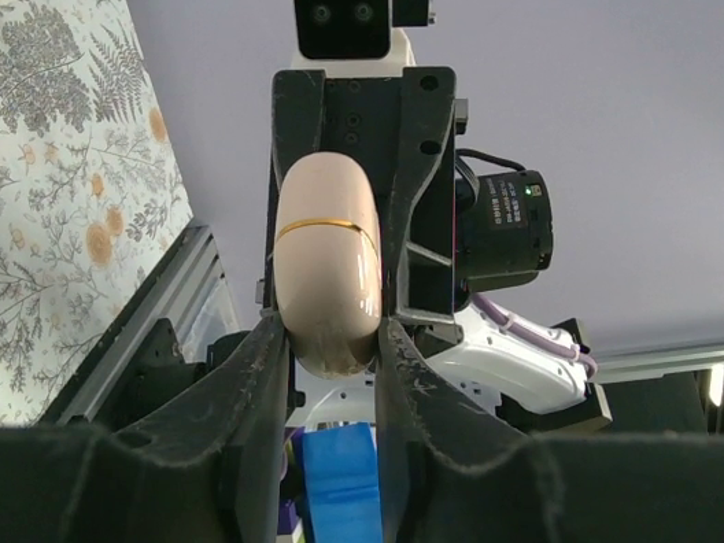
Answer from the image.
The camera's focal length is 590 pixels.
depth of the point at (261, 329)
13.1 cm
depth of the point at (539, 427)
50.4 cm
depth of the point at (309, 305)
12.5 cm
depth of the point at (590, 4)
66.5 cm
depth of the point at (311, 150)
21.6 cm
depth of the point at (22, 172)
41.8 cm
